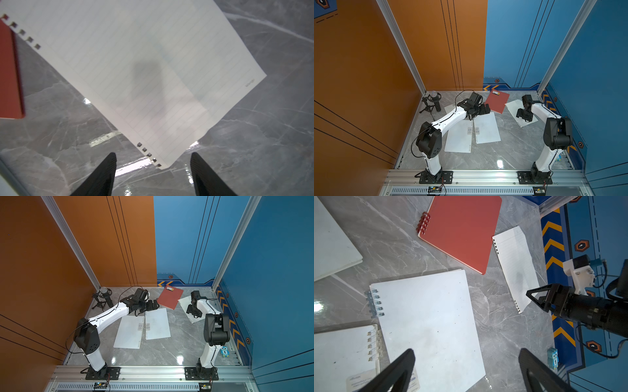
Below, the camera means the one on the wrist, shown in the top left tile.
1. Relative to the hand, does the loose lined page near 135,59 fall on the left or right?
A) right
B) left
B
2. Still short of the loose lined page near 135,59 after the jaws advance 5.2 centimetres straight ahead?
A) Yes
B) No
A
